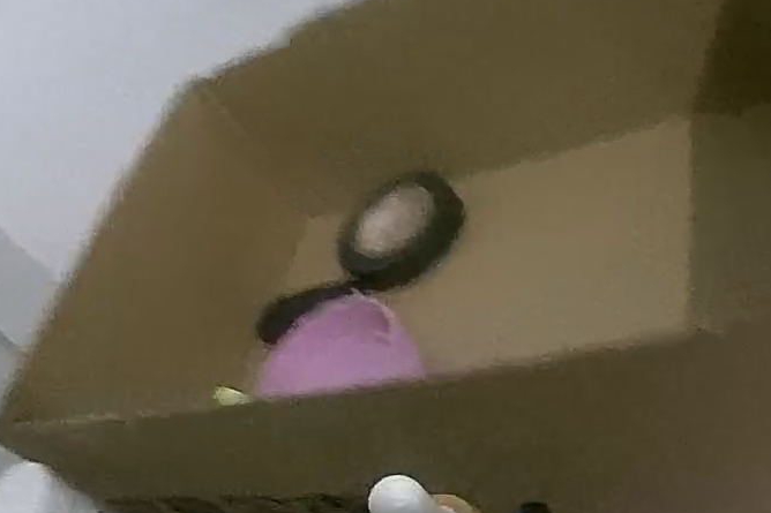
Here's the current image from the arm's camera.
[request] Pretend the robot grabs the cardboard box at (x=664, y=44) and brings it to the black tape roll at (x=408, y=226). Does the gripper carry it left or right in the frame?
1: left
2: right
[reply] 1: left
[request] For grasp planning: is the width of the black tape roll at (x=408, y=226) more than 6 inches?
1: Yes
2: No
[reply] 2: No
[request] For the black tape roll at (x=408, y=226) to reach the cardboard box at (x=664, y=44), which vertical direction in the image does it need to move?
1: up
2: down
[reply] 1: up
